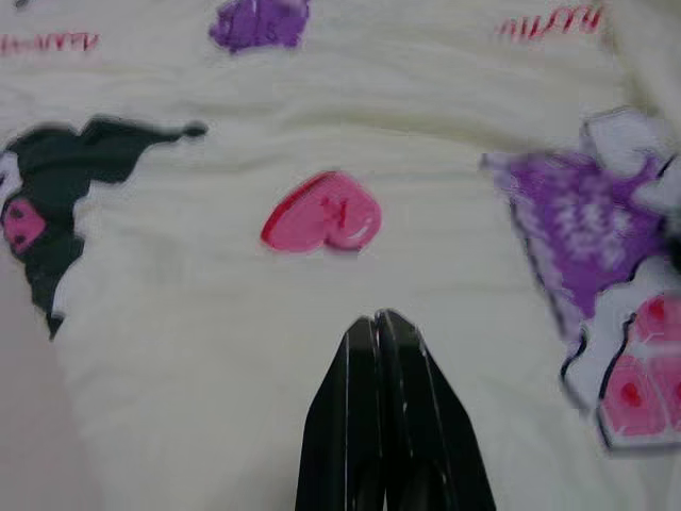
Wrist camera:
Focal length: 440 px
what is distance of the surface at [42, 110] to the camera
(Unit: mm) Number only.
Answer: 379
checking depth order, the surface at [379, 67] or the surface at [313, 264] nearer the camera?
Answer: surface at [313, 264]
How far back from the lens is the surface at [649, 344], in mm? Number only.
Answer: 202
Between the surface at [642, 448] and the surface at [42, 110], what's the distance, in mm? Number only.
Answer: 489
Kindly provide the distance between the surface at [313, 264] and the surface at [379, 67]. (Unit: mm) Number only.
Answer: 193
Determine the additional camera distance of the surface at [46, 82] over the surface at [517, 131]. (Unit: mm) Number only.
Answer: 137
